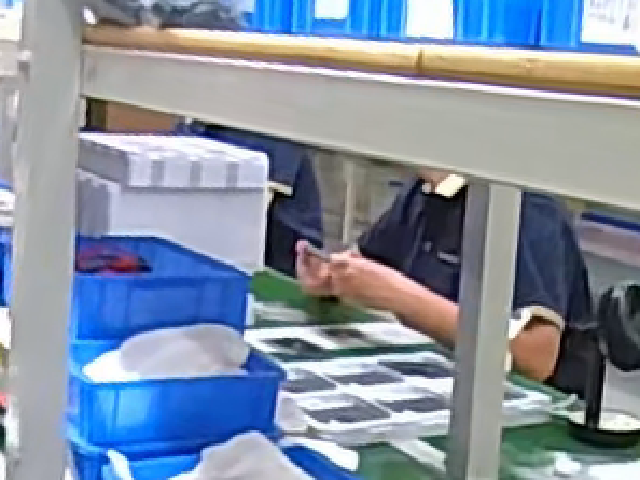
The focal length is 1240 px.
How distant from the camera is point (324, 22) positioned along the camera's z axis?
768mm

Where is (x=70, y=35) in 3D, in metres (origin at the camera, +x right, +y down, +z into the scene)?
(-0.187, -0.155, 0.950)

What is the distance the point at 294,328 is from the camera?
6.225 feet

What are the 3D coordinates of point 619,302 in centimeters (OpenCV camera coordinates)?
(33.2, 6.9, 134.6)

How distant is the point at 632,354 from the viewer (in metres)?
1.33

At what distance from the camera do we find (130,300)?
4.110 ft

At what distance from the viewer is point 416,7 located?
2.137 feet

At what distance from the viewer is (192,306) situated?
4.174 ft

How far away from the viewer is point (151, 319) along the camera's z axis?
1.26 m

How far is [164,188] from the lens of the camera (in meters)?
2.12

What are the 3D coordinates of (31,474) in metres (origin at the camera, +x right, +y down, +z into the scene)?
(-0.229, 0.188, 1.007)

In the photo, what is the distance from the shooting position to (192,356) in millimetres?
1165
